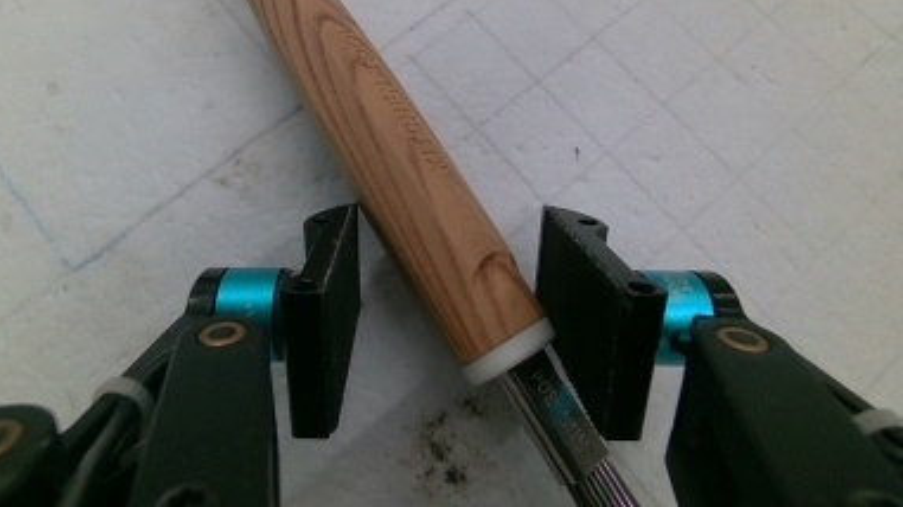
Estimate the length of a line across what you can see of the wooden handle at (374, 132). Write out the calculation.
Actual size ≈ 1.4 cm
Edge pixels: (340, 155), (412, 109)
Apparent size = √((412 − 340)² + (155 − 109)²) = 85 px
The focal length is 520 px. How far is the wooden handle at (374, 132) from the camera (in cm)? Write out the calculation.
Distance = focal length × actual size ÷ apparent size = 520 × 1.4 ÷ 85 = 8.6 cm
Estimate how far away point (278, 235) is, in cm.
11.1
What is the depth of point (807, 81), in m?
0.124
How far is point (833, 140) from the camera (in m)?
0.120
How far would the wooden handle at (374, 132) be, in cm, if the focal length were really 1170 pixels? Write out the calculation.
Distance = focal length × actual size ÷ apparent size = 1170 × 1.4 ÷ 85 = 19.3 cm
